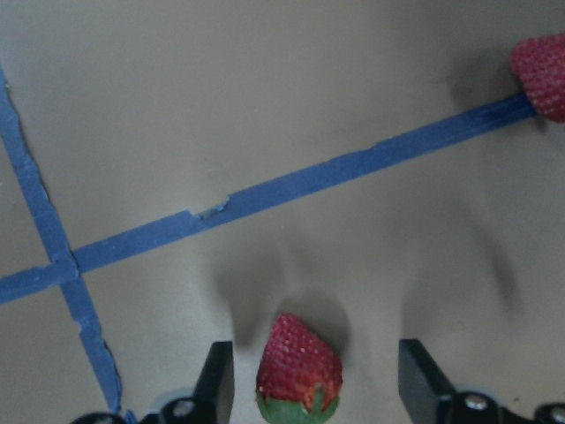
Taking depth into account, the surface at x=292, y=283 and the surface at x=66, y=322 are nine centimetres apart.
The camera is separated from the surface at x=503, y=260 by sixteen centimetres.
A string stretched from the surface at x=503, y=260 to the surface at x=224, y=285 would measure eleven centimetres.
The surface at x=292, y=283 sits sixteen centimetres from the camera.
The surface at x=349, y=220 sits sixteen centimetres from the camera.
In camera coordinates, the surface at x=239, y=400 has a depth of sixteen centimetres.
